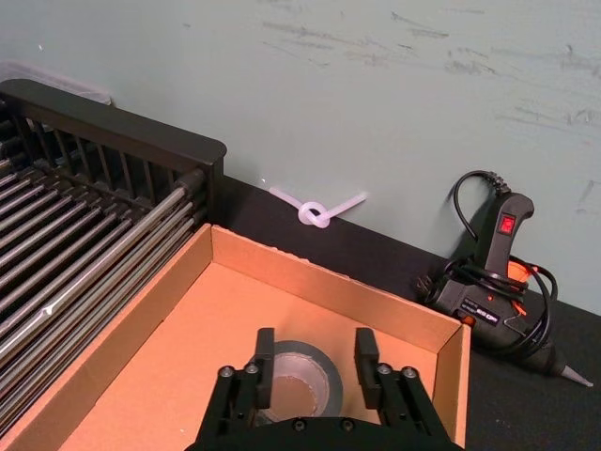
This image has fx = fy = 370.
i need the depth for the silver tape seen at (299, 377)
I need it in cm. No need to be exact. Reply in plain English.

Around 24 centimetres.

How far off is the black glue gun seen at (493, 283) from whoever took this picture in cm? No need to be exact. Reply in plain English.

Roughly 26 centimetres from the viewpoint.

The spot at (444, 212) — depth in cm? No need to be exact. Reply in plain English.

That's 32 centimetres.

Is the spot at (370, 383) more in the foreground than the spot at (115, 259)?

yep

